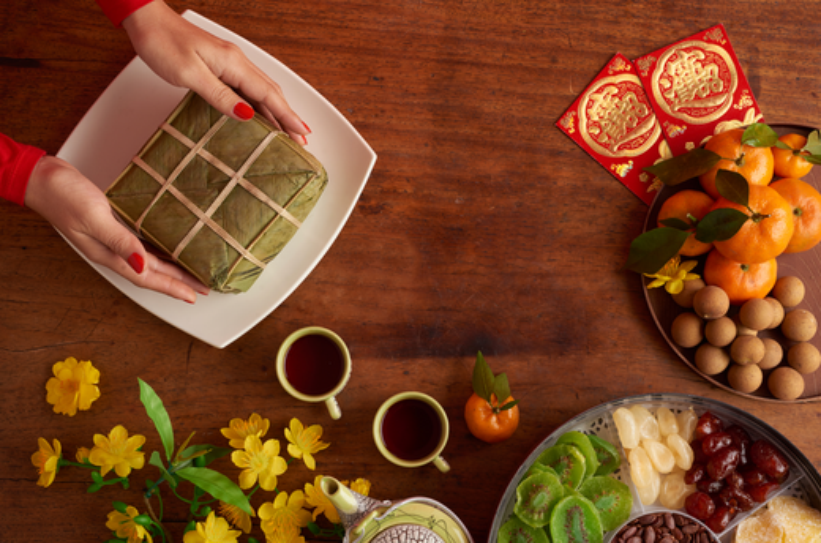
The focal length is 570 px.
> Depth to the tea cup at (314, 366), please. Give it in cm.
49.1
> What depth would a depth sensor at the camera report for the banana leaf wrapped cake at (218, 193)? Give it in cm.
44.0
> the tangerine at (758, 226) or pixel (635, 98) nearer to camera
tangerine at (758, 226)
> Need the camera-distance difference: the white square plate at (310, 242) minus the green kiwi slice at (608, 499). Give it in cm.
6.4
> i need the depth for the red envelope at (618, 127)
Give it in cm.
53.5
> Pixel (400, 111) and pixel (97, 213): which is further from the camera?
pixel (400, 111)
